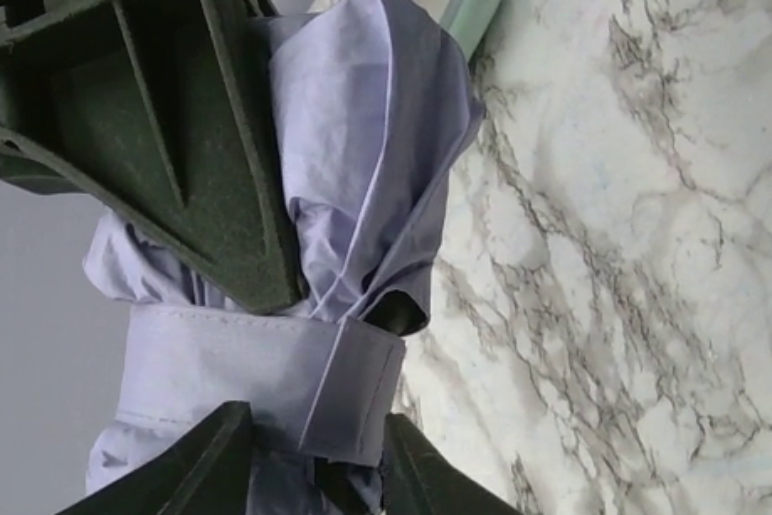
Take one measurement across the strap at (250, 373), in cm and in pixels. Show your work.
Real span ≈ 6.8 cm
Edges: (126, 352), (393, 398)
Apparent span = √((393 − 126)² + (398 − 352)²) = 271 px
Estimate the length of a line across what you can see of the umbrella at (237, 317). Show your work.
Real span ≈ 8.0 cm
Edges: (90, 280), (400, 359)
Apparent span = √((400 − 90)² + (359 − 280)²) = 320 px
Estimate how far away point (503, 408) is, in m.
0.505
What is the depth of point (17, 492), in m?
0.618
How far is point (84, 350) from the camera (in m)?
0.696
